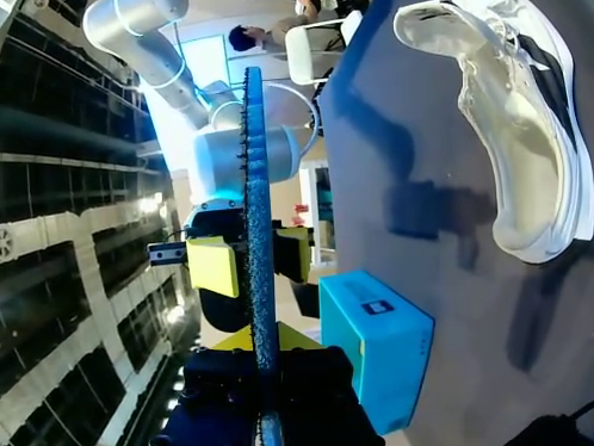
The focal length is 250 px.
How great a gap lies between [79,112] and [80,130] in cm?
36.6

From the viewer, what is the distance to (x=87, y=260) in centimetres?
316.7

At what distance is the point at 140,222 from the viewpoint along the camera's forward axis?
4.82m

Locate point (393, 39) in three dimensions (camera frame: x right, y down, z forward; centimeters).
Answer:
(19.4, -34.6, 36.2)

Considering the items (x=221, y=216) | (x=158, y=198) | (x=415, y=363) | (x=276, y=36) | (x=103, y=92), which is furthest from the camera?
(x=158, y=198)

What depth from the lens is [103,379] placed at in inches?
107.97

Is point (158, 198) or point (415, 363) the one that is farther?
point (158, 198)

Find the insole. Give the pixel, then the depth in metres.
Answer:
(252,208), 0.076 metres

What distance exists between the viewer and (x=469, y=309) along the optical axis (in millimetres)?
288

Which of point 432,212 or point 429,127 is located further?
point 432,212

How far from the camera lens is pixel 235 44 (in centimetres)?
148.6

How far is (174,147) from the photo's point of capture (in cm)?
180.1

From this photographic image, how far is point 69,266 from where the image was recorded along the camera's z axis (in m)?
2.72

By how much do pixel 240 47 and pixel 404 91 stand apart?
1.66 meters

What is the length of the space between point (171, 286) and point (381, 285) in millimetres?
6338

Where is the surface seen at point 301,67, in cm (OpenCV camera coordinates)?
(5.2, -100.3, 140.9)

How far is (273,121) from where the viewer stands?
2.09 meters

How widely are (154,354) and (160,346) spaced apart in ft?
0.99
